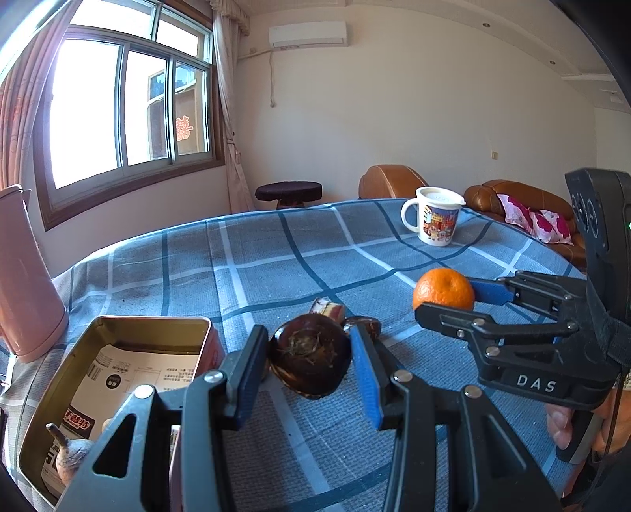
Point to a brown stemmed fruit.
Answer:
(69, 453)

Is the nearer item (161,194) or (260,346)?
(260,346)

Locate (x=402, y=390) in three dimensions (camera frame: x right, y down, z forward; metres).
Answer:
(0.032, 0.041, 0.071)

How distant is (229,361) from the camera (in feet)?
0.292

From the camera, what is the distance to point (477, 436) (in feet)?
0.142

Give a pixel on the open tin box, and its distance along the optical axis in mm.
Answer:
(118, 326), 186 mm

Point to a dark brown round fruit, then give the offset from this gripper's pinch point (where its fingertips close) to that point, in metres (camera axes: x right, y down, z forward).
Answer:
(312,359), offset (0.002, 0.007, -0.022)

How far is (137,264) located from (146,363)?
198 mm

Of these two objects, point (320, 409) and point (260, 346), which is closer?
point (260, 346)

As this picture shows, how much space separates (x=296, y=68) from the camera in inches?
72.44

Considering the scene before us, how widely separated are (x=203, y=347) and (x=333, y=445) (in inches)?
4.50

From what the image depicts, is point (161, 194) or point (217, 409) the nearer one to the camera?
point (217, 409)

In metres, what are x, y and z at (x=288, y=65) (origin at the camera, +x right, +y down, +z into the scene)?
(-0.211, -2.120, 1.824)

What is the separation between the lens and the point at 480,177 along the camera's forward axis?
210.9cm

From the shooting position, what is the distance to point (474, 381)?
0.161 metres

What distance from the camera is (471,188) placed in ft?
6.788

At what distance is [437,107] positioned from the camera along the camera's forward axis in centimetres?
183.4

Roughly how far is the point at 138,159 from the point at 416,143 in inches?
97.64

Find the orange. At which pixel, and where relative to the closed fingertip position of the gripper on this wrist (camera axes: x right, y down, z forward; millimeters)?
(443,289), offset (91, -21, 15)

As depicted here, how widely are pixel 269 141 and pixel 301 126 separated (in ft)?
1.219

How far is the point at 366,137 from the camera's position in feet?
7.009
